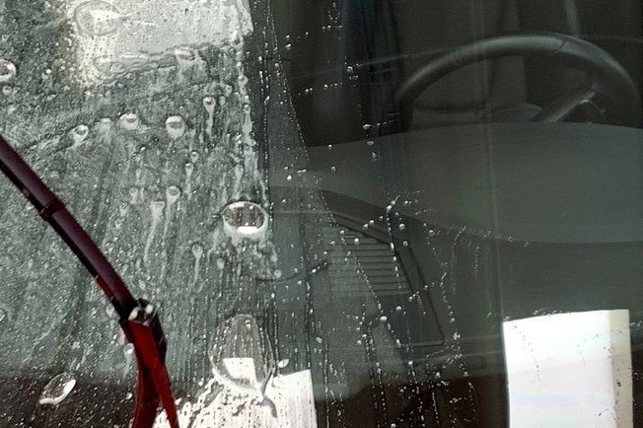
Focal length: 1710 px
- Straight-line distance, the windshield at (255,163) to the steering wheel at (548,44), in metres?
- 0.47 meters.
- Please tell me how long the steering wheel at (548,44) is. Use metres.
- 0.31 meters.
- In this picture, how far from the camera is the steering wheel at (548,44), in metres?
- 2.43 meters.
